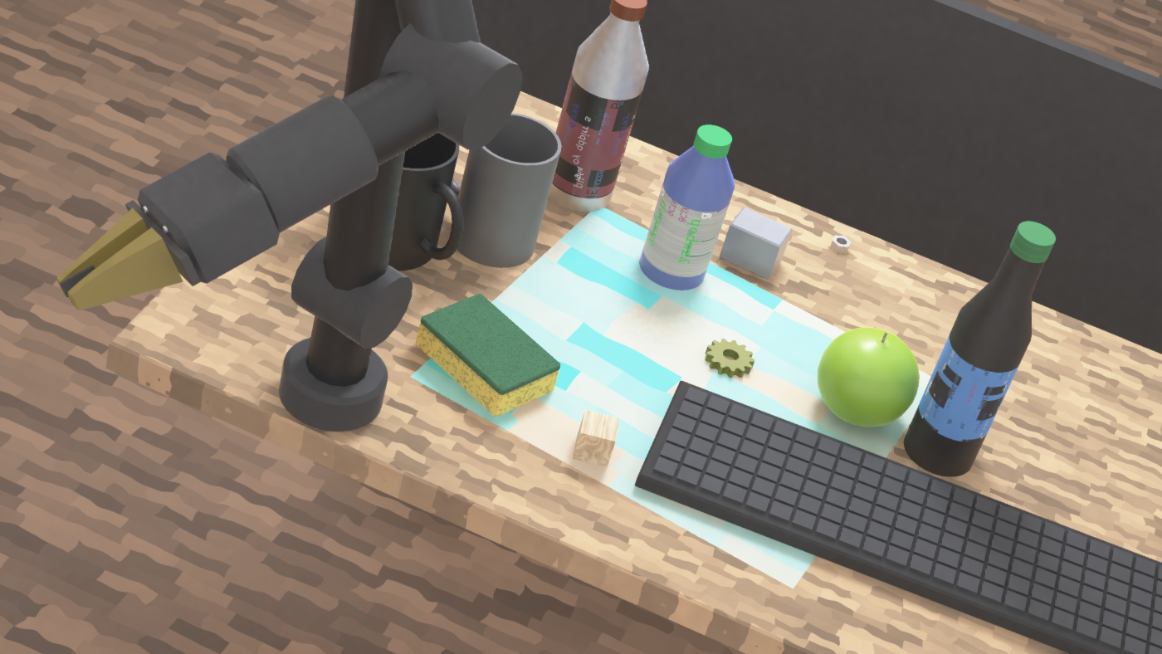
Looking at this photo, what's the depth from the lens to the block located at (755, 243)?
approx. 188 centimeters
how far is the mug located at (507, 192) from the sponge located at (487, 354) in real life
approx. 16 centimeters
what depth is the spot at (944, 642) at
approx. 159 centimeters
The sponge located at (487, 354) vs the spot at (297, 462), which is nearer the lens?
the sponge located at (487, 354)
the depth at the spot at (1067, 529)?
approx. 170 centimeters
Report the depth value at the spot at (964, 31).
approx. 206 centimeters
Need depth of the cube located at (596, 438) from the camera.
approx. 164 centimeters
